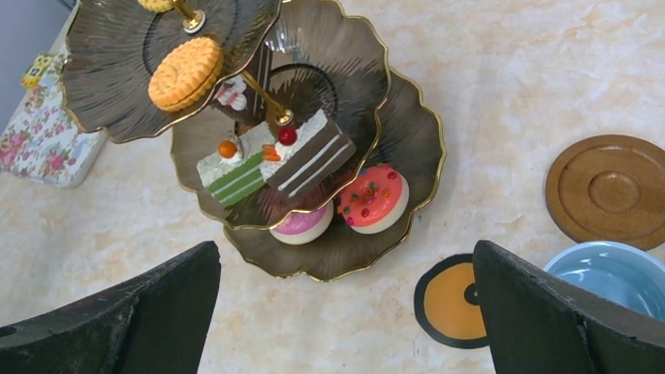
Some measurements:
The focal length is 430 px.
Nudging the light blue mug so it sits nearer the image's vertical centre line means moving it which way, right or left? left
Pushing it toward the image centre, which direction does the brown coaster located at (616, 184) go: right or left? left
